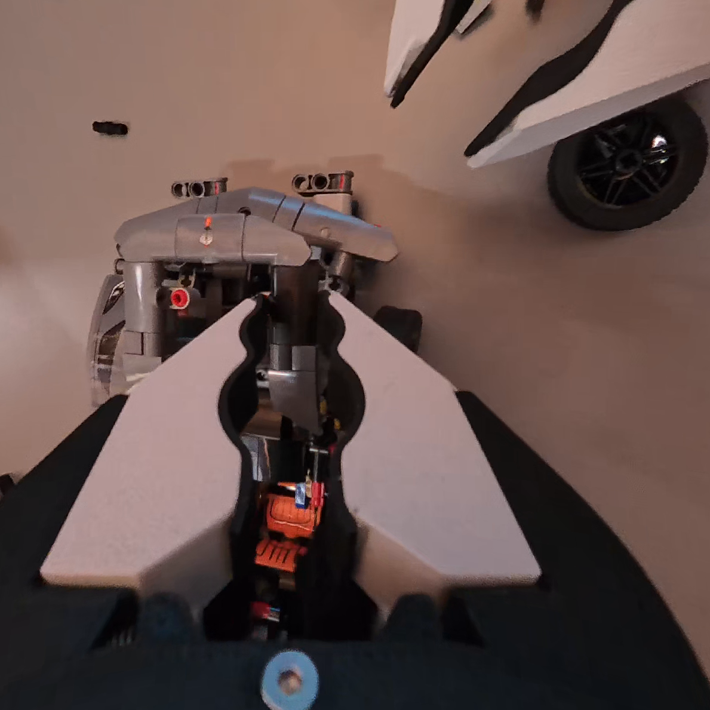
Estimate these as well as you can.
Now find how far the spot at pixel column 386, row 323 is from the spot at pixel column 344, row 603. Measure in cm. roughly 10.0 centimeters
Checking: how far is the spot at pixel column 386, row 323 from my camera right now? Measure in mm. 173 millimeters or so.
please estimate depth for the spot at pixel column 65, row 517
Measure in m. 0.065 meters or so.
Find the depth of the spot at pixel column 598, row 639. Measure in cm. About 6.1 centimeters.
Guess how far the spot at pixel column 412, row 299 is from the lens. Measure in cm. Approximately 19.9 centimeters.
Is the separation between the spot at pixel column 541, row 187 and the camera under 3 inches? No.
